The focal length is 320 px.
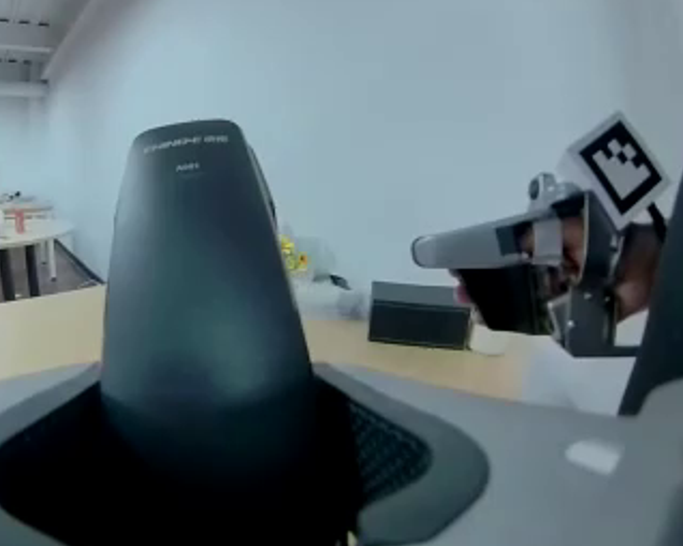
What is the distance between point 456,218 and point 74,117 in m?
3.410

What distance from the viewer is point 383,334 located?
74.5 centimetres

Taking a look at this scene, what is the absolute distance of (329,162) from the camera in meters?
1.034

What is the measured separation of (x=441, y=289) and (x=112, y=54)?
257.6 cm

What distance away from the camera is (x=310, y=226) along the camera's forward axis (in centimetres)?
112.5

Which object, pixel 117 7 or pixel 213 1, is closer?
pixel 213 1

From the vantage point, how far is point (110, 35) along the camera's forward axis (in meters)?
1.585

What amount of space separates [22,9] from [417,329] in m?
4.419

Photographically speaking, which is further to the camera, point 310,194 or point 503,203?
point 310,194

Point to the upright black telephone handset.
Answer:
[209, 379]

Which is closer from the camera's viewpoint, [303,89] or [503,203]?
[503,203]

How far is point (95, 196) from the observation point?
2169 millimetres

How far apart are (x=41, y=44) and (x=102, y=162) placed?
2399 mm

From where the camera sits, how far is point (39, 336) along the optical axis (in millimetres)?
497

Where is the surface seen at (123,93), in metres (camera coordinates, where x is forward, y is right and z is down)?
(1.614, -1.403, -1.215)

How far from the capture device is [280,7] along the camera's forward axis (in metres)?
0.953

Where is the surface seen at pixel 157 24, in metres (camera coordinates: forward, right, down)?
(1.306, -0.953, -1.438)

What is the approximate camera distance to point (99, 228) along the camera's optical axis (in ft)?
7.372
